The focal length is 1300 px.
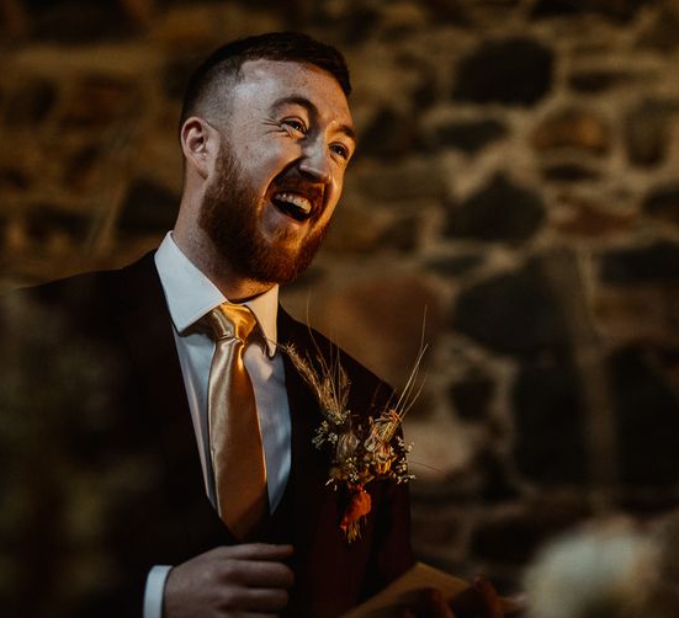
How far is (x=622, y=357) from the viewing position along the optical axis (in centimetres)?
323

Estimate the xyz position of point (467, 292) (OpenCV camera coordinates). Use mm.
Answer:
(334, -43, 3389)

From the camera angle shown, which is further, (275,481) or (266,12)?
(266,12)

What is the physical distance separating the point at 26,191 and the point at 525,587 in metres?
1.73

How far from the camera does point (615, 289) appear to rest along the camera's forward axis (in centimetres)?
328

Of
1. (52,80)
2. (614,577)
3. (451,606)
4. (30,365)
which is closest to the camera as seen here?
(30,365)

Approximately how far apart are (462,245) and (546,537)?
0.79m

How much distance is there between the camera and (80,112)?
12.0 feet

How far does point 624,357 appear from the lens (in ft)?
10.6

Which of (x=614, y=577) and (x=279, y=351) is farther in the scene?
(x=614, y=577)

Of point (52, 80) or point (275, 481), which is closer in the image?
point (275, 481)

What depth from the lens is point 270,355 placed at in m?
1.68

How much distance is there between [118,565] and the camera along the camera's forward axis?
1414 mm

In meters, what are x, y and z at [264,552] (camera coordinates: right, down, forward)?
(-0.08, 0.26, 1.38)

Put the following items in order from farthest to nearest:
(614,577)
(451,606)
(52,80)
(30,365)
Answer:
(52,80), (614,577), (451,606), (30,365)

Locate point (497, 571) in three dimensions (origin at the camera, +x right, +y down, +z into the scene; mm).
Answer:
(392, 654, 3223)

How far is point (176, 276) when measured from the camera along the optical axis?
1.63 metres

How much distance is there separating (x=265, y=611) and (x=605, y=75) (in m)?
2.35

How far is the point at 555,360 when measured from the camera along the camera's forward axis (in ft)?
10.8

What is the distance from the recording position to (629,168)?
11.0ft

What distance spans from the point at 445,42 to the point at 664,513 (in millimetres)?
1370

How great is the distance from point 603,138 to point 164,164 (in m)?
1.19

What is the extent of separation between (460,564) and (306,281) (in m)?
0.84
